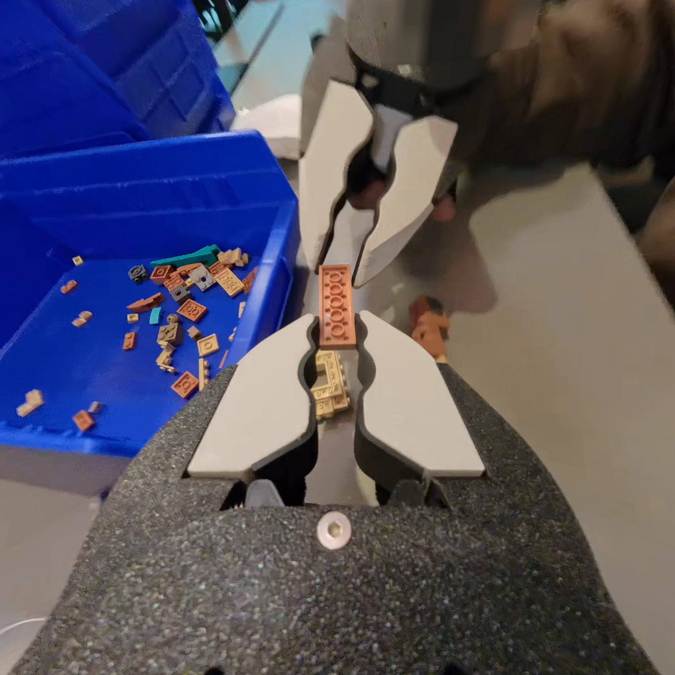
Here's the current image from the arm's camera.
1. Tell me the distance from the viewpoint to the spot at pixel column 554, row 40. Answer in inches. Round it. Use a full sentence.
The distance between the lens and the spot at pixel column 554, row 40 is 8 inches.
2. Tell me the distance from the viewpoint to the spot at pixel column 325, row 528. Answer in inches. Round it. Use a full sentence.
The distance between the lens and the spot at pixel column 325, row 528 is 2 inches.
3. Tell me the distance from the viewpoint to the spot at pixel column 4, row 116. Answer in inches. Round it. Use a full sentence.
The distance between the lens and the spot at pixel column 4, row 116 is 9 inches.
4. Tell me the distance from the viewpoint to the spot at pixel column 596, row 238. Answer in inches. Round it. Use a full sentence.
The distance between the lens and the spot at pixel column 596, row 238 is 9 inches.
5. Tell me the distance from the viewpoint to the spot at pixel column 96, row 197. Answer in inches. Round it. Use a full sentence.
The distance between the lens and the spot at pixel column 96, row 197 is 10 inches.
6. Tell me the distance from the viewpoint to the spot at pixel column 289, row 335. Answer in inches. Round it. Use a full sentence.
The distance between the lens and the spot at pixel column 289, row 335 is 4 inches.
